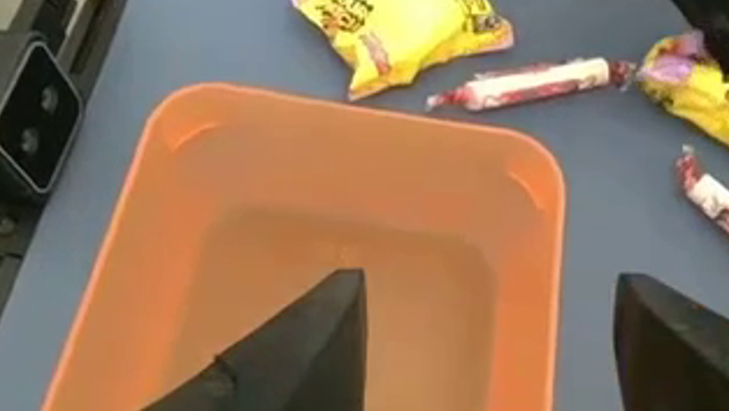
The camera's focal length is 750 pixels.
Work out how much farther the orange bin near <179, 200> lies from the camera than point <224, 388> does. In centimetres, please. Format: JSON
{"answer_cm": 18.5}
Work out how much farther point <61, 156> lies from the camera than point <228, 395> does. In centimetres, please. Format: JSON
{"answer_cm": 21.9}
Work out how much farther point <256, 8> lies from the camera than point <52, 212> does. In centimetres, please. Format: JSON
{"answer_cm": 4.4}
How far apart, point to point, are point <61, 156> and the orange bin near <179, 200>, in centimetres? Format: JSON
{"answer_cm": 6.3}
